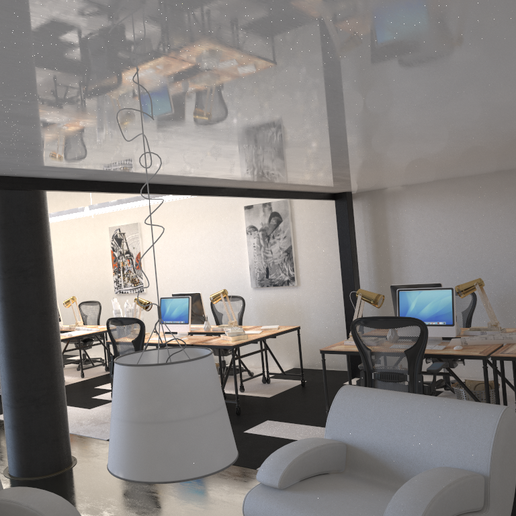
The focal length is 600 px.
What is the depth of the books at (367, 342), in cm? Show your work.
Endpoints: (345, 340), (387, 341)
Actual size ≈ 38.8 cm
Apparent size = √((387 - 345)² + (341 - 340)²) = 42 px
Depth = focal length · actual size / apparent size = 600 · 38.8 / 42 = 554.3 cm
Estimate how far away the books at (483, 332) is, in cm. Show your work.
Endpoints: (461, 332), (505, 330)
Actual size ≈ 39.9 cm
Apparent size = √((505 - 461)² + (332 - 330)²) = 44 px
Depth = focal length · actual size / apparent size = 600 · 39.9 / 44 = 544.1 cm
